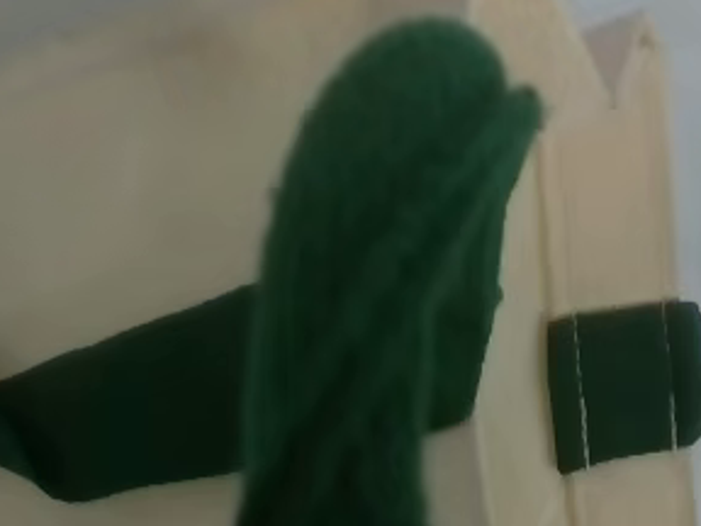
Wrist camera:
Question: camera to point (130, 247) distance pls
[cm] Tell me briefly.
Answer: Measured from the camera, point (130, 247) is 43.1 cm away.

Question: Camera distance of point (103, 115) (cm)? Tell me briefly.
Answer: The distance from the camera to point (103, 115) is 44.5 cm.

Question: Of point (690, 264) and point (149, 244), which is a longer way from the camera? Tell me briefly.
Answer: For point (690, 264) versus point (149, 244), the deeper object is point (690, 264).

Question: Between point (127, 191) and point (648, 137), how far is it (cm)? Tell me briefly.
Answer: The distance separating point (648, 137) and point (127, 191) is roughly 17.8 cm.

